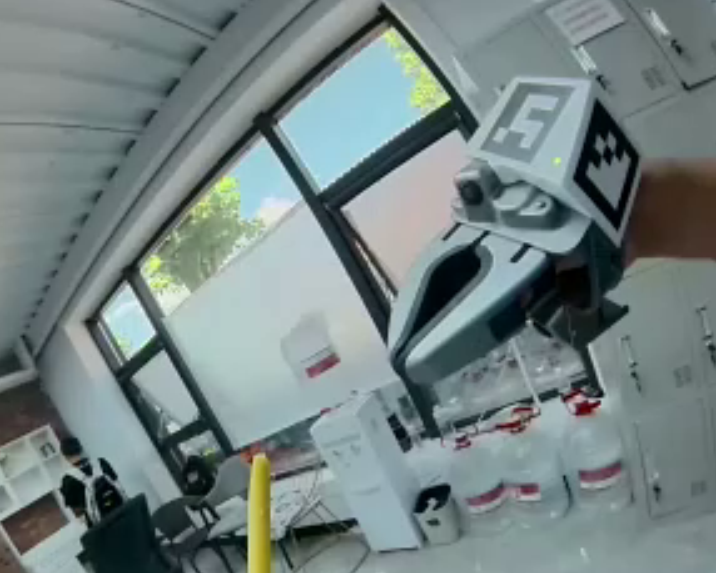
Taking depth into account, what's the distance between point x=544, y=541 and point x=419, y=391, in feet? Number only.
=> 4.0
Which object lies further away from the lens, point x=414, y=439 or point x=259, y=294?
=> point x=259, y=294
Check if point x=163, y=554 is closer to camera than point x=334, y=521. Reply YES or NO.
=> YES
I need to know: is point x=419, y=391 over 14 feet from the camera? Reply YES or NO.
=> NO
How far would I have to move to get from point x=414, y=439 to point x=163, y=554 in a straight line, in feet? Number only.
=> 6.3
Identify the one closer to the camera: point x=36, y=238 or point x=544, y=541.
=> point x=544, y=541
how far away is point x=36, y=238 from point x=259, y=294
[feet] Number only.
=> 6.4
